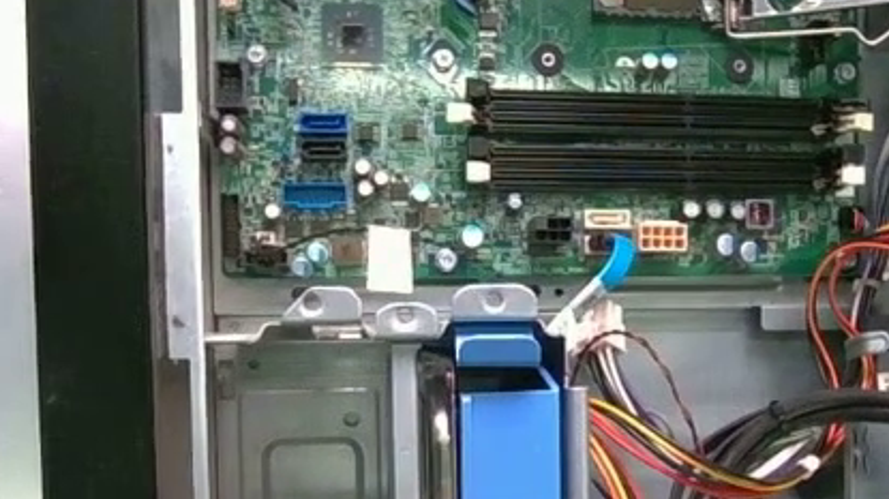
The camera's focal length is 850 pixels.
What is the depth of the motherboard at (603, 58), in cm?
32.3
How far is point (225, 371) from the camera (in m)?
0.316
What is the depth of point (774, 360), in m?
0.343
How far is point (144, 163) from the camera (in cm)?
14.6
